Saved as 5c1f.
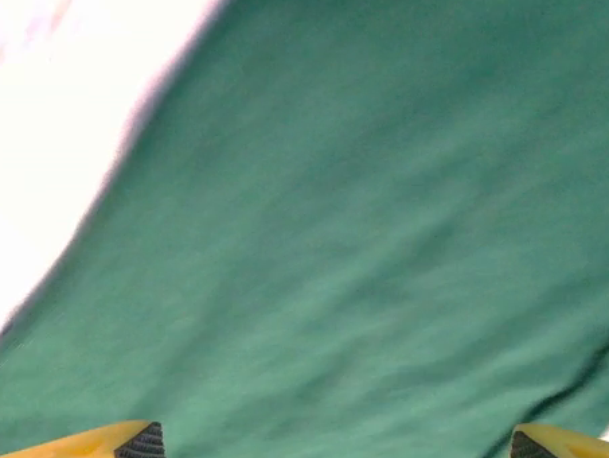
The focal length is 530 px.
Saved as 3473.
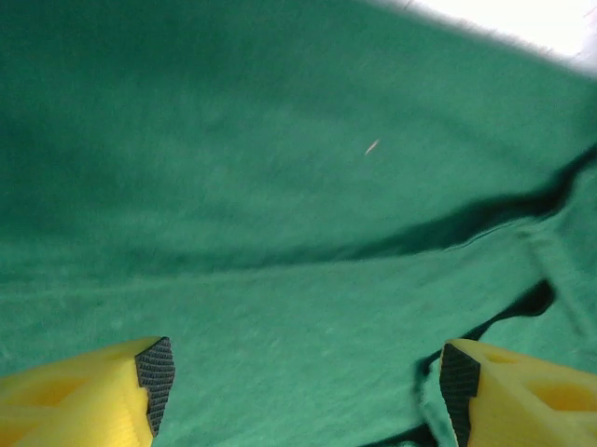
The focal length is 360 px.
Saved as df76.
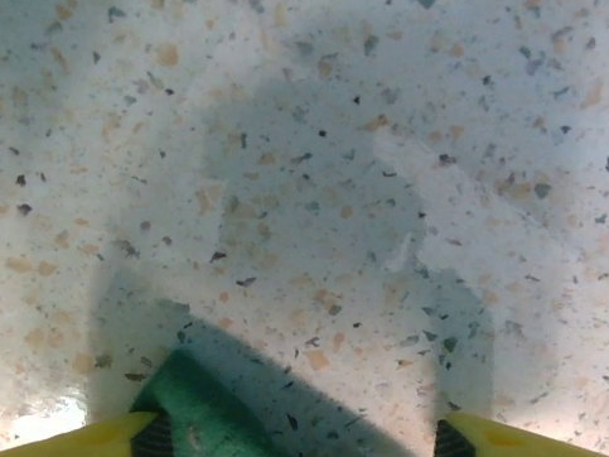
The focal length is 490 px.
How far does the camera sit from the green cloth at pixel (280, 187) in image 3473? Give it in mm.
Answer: 147 millimeters
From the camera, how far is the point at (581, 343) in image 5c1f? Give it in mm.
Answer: 261 millimeters
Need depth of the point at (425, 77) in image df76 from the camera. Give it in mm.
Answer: 84 millimeters
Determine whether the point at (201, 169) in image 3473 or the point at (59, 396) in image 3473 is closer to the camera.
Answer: The point at (59, 396) in image 3473
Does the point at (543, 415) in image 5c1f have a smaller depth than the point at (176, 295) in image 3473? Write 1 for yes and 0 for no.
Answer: 0
